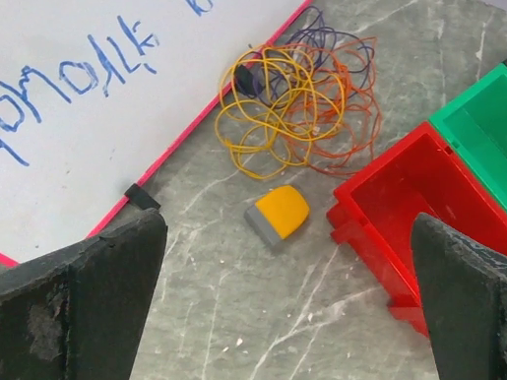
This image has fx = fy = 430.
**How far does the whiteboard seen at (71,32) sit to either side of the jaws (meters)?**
0.159 m to the left

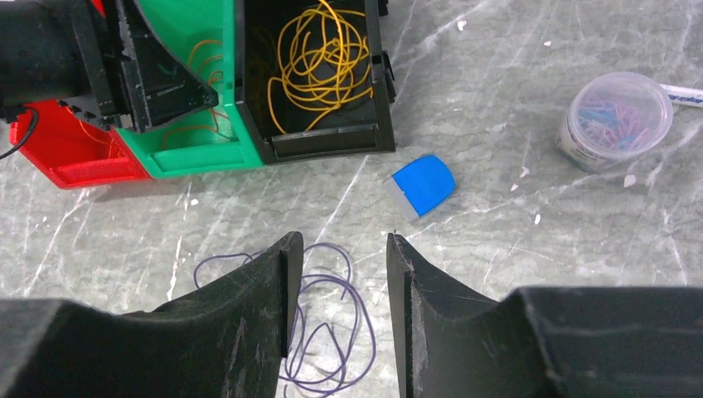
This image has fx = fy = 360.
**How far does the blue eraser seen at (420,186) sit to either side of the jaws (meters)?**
0.058 m to the right

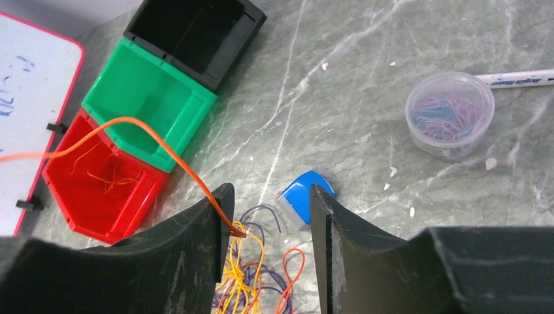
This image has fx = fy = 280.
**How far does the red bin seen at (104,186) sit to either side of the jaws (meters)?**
0.287 m to the left

